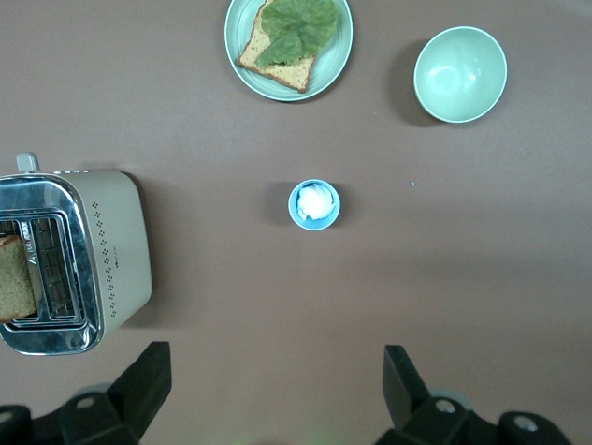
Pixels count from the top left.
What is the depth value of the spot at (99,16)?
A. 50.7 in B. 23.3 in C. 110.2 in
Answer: B. 23.3 in
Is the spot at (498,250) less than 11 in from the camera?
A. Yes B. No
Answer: B. No
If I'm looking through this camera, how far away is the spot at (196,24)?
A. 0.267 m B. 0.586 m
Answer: B. 0.586 m
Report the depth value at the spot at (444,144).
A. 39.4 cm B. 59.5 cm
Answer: B. 59.5 cm
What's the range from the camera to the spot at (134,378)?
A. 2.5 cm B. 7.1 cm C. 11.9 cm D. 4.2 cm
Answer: C. 11.9 cm
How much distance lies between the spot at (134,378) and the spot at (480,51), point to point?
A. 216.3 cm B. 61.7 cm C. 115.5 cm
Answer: B. 61.7 cm
